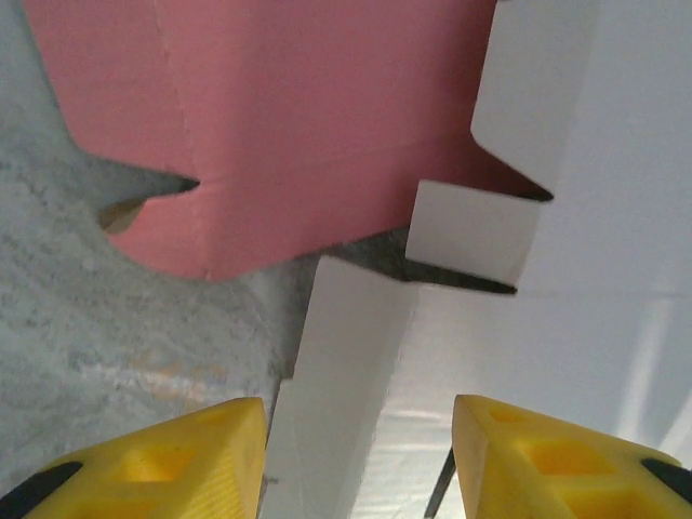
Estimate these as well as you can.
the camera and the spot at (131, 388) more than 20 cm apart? Nope
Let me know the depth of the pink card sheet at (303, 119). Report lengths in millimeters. 117
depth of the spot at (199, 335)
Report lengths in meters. 0.122
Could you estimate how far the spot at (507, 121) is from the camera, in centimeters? 11.1
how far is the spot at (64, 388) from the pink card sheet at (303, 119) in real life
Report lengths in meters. 0.096
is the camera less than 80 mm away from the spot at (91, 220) Nope
